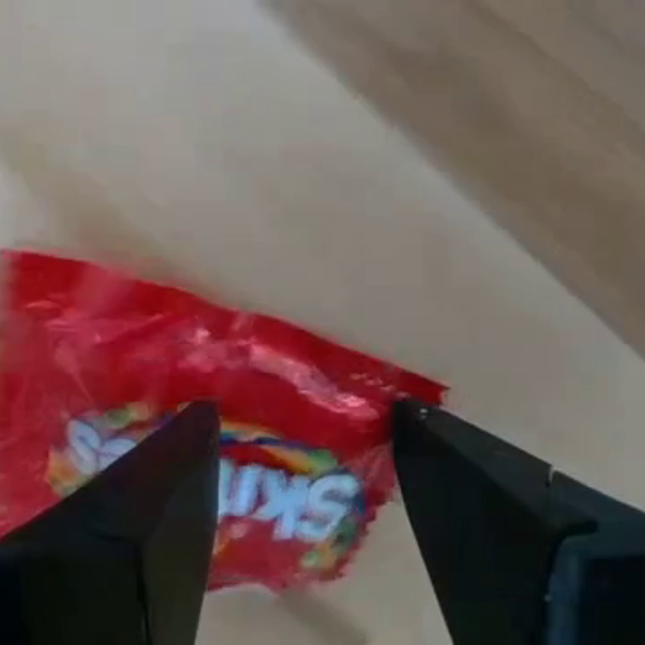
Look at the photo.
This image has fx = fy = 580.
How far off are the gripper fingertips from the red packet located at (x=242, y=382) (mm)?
16 millimetres
